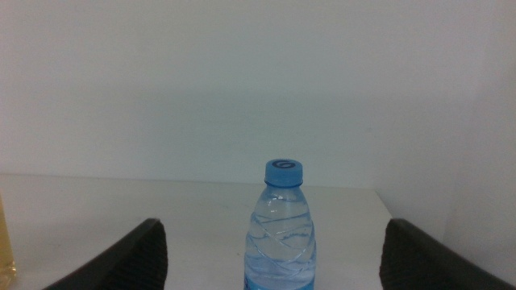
Does the blue cap at (x=284, y=169) measure narrower than 53 millimetres?
1) No 2) Yes
2
Which way does the blue cap at (x=284, y=169) have to go in the picture to reach the bottle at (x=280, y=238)? Up or down?
1) up 2) down
2
